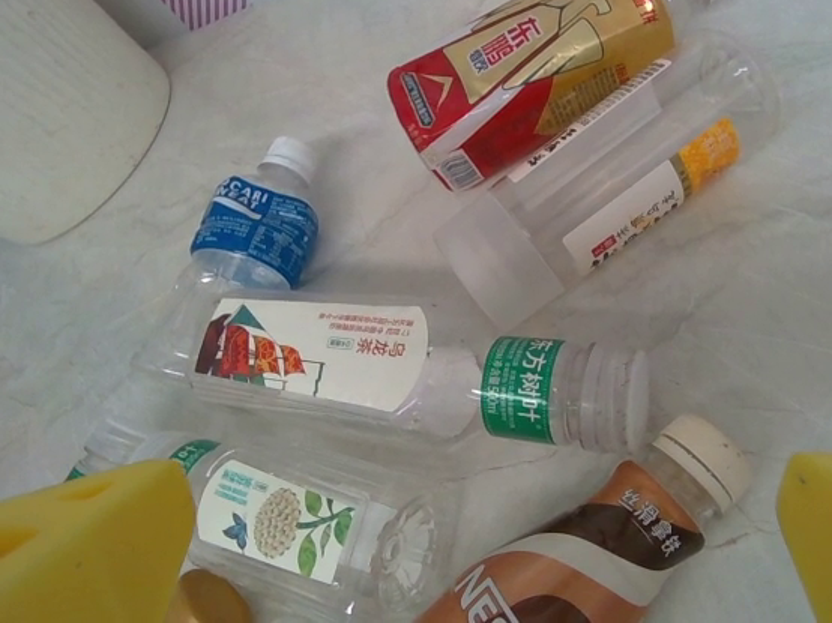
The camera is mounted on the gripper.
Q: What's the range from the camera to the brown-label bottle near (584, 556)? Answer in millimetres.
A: about 185 millimetres
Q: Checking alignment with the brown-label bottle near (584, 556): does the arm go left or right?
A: right
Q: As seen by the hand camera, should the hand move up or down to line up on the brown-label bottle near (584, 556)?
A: down
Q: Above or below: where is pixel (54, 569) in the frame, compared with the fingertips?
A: below
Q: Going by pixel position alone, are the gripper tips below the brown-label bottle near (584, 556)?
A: no
